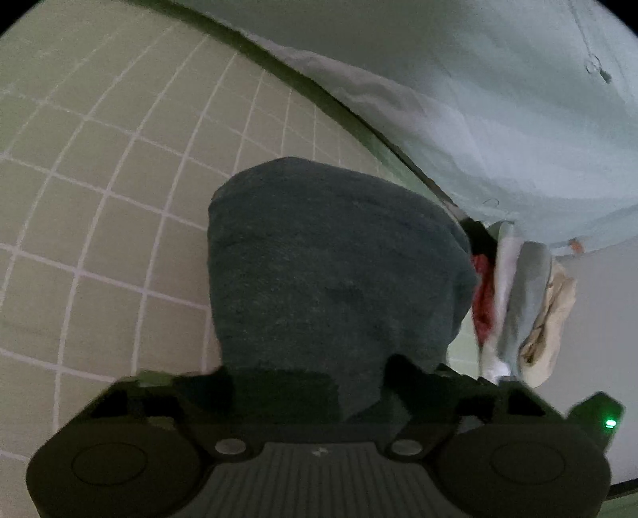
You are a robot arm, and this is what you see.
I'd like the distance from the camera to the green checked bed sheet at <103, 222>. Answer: approx. 11.6 cm
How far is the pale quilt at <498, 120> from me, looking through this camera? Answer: approx. 25.3 cm
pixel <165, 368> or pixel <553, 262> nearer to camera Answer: pixel <165, 368>
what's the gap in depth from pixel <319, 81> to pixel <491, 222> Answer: approx. 25.4 cm
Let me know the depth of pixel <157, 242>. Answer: approx. 13.6 cm
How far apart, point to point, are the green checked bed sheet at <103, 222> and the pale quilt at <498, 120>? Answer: approx. 36.8 cm
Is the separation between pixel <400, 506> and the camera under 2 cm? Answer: no
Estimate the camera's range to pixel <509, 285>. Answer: approx. 45.8 cm
